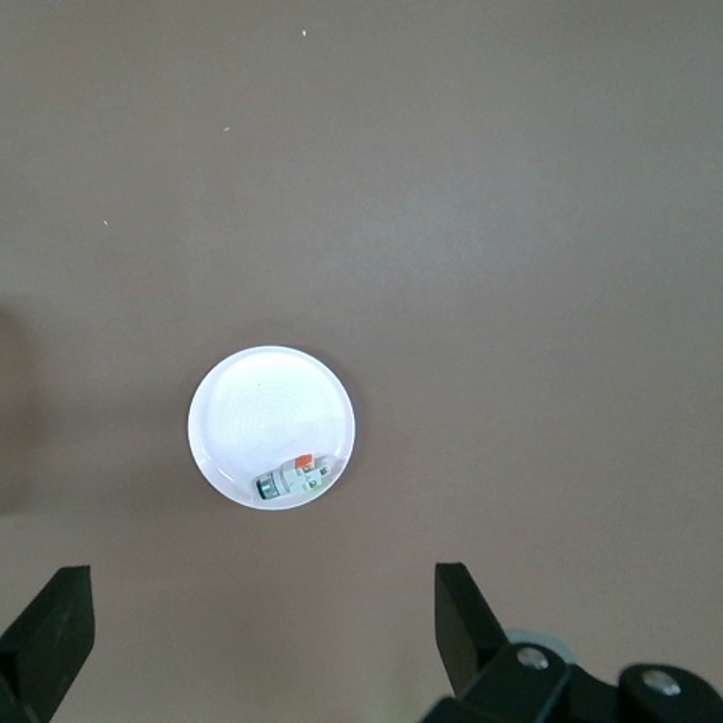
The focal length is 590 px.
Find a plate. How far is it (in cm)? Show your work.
Position in the image: (270, 407)
Edges: (189, 428), (354, 428)
Apparent size = 354 − 189 = 165 px
Actual size ≈ 18.4 cm
Depth = focal length × actual size ÷ apparent size = 590 × 18.4 ÷ 165 = 65.8 cm
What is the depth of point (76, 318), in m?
0.652
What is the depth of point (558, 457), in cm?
65.6
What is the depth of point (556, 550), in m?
0.668
